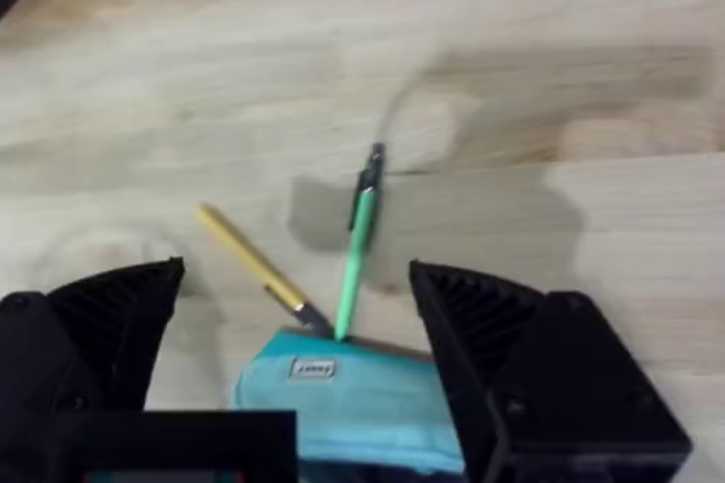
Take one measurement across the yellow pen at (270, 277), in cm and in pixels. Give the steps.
True size ≈ 14.2 cm
Edges: (199, 207), (328, 335)
Size in pixels = √((328 − 199)² + (335 − 207)²) = 182 px
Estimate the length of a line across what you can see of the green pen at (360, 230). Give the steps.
True size ≈ 14.5 cm
Edges: (341, 338), (376, 143)
Size in pixels = √((376 − 341)² + (338 − 143)²) = 198 px
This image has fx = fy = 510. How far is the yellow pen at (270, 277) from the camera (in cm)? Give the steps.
Distance = focal length × true size / size in pixels = 510 × 14.2 / 182 = 39.8 cm
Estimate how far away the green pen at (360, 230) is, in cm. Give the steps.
Distance = focal length × true size / size in pixels = 510 × 14.5 / 198 = 37.3 cm
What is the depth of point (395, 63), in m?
0.349
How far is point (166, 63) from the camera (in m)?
0.400
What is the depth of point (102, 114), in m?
0.423
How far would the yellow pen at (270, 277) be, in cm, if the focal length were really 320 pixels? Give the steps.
Distance = focal length × true size / size in pixels = 320 × 14.2 / 182 = 25.0 cm
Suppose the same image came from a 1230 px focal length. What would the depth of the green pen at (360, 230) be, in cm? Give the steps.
Distance = focal length × true size / size in pixels = 1230 × 14.5 / 198 = 90.1 cm
